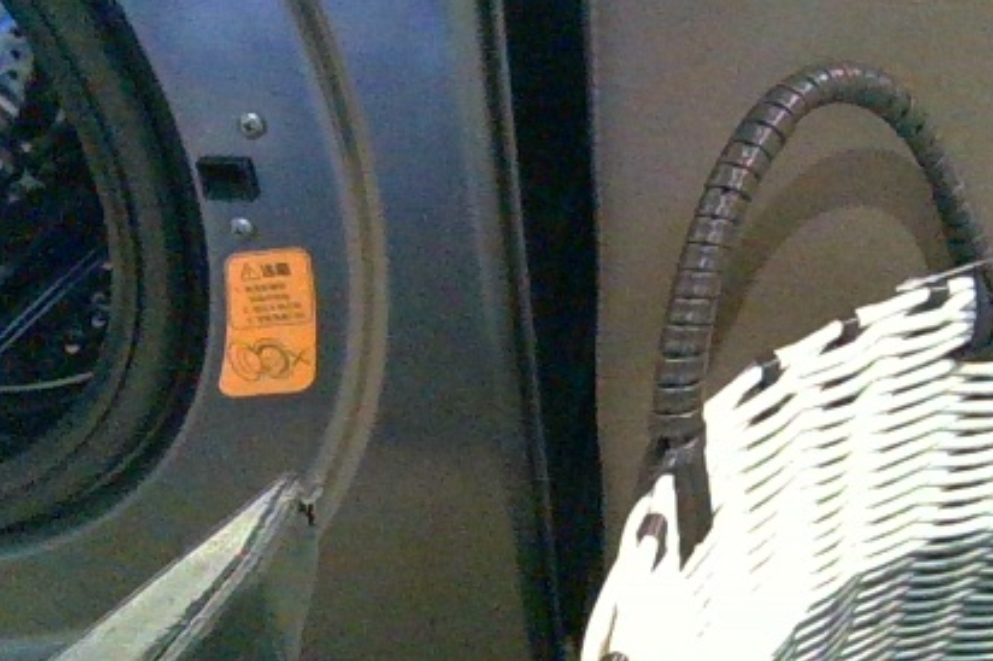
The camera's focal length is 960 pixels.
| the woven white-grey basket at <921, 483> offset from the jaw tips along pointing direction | 18.2 cm |
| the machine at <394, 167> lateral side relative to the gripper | left |
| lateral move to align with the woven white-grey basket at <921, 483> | right 10.3 cm |
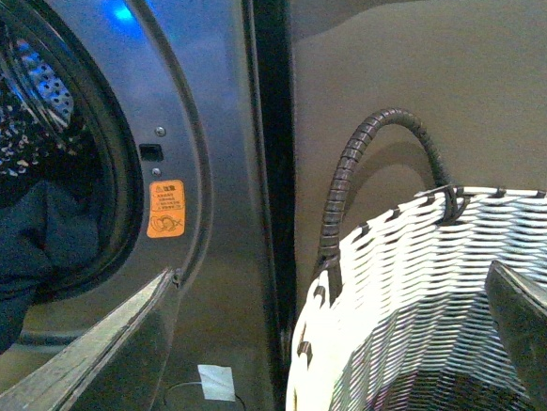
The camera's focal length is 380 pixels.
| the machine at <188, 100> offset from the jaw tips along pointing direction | 20.1 cm |
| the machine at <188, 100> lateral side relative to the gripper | left |
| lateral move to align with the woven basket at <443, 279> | right 13.2 cm |
